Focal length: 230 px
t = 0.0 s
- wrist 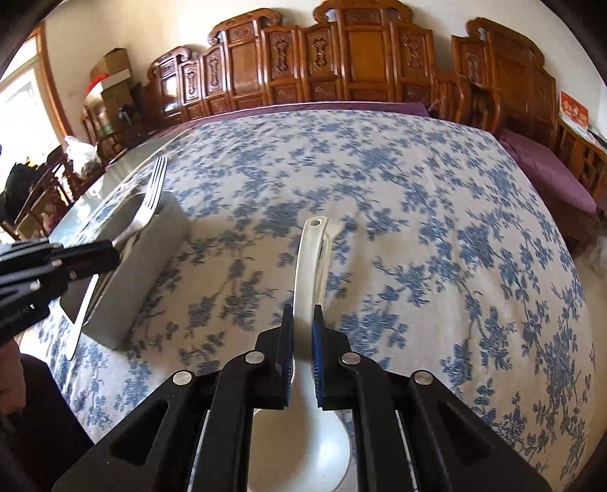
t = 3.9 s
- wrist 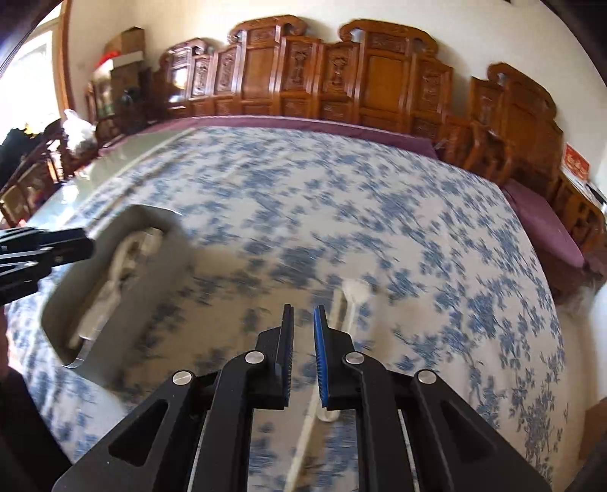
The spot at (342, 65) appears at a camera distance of 88.5 cm.
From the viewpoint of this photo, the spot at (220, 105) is 119.5 cm away.
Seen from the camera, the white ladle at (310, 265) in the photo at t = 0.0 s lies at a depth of 13.3 cm.
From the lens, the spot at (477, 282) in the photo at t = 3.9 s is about 23.7 cm away.
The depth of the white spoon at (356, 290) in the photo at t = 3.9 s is 23.2 cm.
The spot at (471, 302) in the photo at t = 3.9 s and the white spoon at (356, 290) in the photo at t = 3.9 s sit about 14.5 cm from each other.
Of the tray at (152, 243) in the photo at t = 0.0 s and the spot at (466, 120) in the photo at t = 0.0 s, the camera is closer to the tray at (152, 243) in the photo at t = 0.0 s.
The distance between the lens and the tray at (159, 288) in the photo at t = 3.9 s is 20.5 cm.
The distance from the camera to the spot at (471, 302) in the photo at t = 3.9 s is 21.8 cm.
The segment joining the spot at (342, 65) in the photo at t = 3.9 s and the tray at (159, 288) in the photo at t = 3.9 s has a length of 126.3 cm.
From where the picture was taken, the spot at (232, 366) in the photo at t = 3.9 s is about 7.1 cm away.
